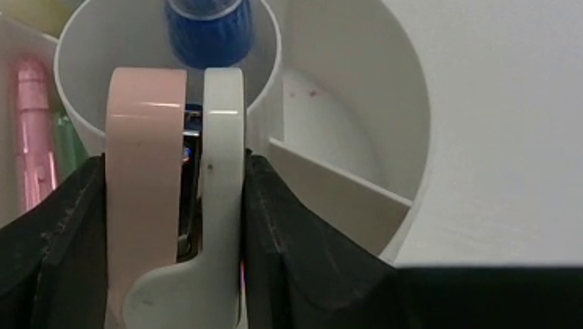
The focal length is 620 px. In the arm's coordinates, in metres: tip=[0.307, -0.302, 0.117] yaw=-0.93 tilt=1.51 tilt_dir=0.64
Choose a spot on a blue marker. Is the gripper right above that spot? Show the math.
Blue marker: at (209, 24)
Where the gripper would land: (176, 173)
Error right in the image ≈ 0.010 m
Error up in the image ≈ 0.033 m
Image right, in the arm's axes = (cos(yaw), sin(yaw)) = (cos(-0.93), sin(-0.93)) = (0.598, -0.802)
Image up, in the arm's axes = (-sin(yaw), cos(yaw)) = (0.802, 0.598)
Move = error right × image right + error up × image up = 0.010 × (0.598, -0.802) + 0.033 × (0.802, 0.598) = (0.032, 0.012) m
Goal = tip + move = (0.307, -0.302) + (0.032, 0.012) = (0.339, -0.290) m
Length of the move = √(0.032² + 0.012²) = 0.034 m
Lined up (within 0.02 m)? 0.034 ≥ 0.02, so no
